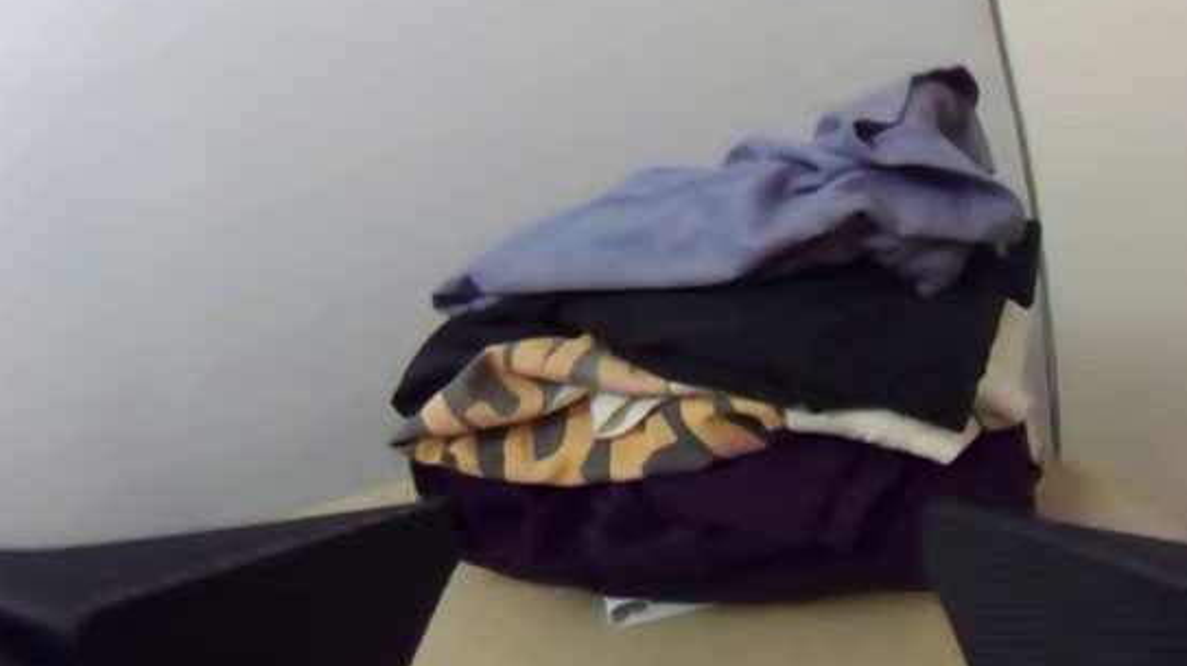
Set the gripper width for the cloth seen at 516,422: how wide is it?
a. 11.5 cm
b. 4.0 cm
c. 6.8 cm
c. 6.8 cm
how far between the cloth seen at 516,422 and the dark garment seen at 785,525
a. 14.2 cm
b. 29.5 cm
a. 14.2 cm
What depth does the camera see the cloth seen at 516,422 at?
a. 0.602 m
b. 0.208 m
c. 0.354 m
c. 0.354 m
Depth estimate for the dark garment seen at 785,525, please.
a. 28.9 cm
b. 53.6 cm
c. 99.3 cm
a. 28.9 cm
